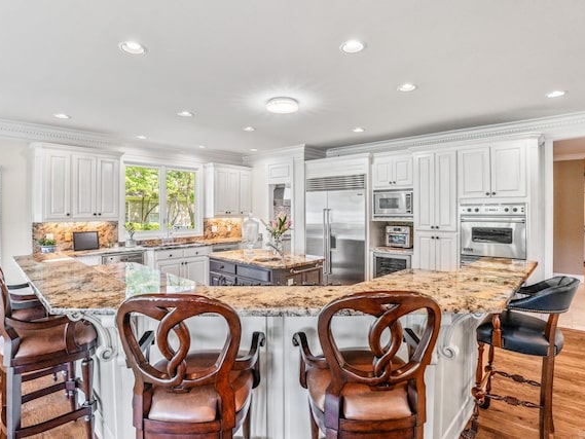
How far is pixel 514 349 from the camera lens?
6.72 feet

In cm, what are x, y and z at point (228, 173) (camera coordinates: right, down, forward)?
(-123, -89, 653)

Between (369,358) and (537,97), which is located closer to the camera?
(369,358)

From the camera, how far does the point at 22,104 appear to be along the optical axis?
11.5 ft

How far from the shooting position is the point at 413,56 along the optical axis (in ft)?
8.07

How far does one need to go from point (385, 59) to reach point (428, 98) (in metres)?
1.08

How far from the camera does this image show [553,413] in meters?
2.42

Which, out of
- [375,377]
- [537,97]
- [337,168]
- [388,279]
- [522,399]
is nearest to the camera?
[375,377]

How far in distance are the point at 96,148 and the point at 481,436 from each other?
217 inches

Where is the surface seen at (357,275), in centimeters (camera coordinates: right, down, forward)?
(101, 87, 530)

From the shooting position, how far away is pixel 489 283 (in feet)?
6.67

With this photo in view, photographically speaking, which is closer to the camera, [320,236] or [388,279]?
[388,279]

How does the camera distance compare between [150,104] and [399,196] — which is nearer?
[150,104]

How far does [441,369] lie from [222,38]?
94.2 inches

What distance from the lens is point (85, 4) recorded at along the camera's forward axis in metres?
1.86

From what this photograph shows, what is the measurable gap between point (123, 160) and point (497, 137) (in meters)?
5.32

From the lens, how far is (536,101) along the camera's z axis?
11.3ft

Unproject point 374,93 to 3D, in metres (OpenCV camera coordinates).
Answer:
(0.78, -1.20, 3.23)

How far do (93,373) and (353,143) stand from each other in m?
4.86

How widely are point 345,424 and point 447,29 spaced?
225cm

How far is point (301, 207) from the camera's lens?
19.8ft

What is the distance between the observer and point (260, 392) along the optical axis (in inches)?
67.3

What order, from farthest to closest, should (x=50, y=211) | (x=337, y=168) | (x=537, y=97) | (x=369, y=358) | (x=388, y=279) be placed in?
(x=337, y=168) > (x=50, y=211) > (x=537, y=97) > (x=388, y=279) > (x=369, y=358)
